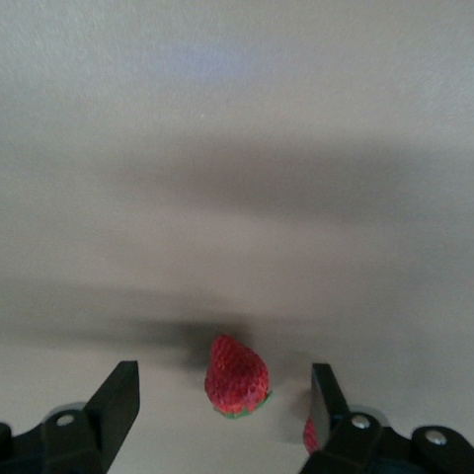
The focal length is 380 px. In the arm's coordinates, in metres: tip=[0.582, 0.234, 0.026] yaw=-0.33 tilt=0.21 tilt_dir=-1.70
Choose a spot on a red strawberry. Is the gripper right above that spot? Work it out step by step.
Red strawberry: pixel (236, 380)
Going straight down, the gripper lands at: (228, 352)
Gap right in the picture ≈ 0.004 m
Gap up in the picture ≈ -0.009 m
Picture right, in the arm's axes = (cos(yaw), sin(yaw)) = (cos(-0.33), sin(-0.33)) = (0.946, -0.324)
Picture up, in the arm's axes = (-sin(yaw), cos(yaw)) = (0.324, 0.946)
Move = gap right × picture right + gap up × picture up = 0.004 × (0.946, -0.324) + (-0.009) × (0.324, 0.946) = (0.001, -0.010) m
New position = tip + move = (0.582, 0.234) + (0.001, -0.010) = (0.583, 0.224) m
Length of the move = √(0.001² + (-0.010)²) = 0.010 m
Lined up (within 0.02 m)? 0.010 < 0.02, so yes
